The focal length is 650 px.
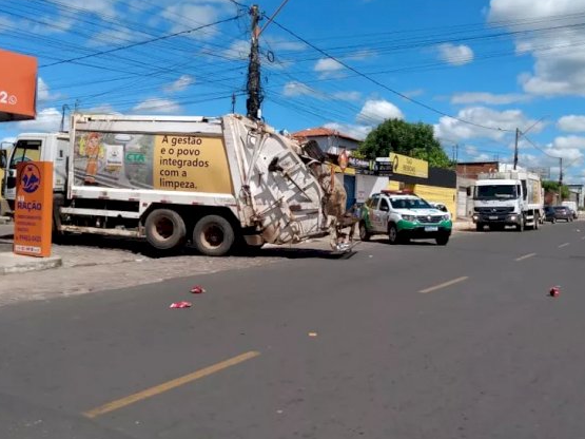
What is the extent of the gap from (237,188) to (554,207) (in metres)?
55.2

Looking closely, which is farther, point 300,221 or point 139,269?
point 300,221

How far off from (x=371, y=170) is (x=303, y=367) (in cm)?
3039

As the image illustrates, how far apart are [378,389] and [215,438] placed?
162cm

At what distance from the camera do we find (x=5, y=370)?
5.74 m

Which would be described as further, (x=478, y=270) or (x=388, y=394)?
(x=478, y=270)

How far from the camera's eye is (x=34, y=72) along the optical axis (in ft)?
43.1

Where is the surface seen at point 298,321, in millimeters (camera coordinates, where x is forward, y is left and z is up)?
(8069, -80, -1259)

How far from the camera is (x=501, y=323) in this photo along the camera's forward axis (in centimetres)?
817

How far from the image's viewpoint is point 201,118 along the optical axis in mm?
15787

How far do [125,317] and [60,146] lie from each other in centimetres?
1110

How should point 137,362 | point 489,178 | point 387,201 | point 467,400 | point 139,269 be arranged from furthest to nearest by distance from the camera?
point 489,178, point 387,201, point 139,269, point 137,362, point 467,400

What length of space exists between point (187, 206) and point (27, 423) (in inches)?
462

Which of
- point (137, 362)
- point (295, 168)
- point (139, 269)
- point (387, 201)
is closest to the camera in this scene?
point (137, 362)

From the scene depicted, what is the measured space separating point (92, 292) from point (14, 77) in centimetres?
527

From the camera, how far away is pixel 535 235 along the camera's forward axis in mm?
30307

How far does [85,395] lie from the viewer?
510 cm

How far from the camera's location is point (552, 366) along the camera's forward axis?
20.2 ft

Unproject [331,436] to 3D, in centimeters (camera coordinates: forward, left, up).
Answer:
(435, -26, -144)

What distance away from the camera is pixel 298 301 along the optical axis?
9592 millimetres

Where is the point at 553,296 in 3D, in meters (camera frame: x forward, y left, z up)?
(10.51, -4.26, -1.24)

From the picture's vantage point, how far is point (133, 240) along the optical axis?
20.6 metres

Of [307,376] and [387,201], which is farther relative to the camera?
[387,201]
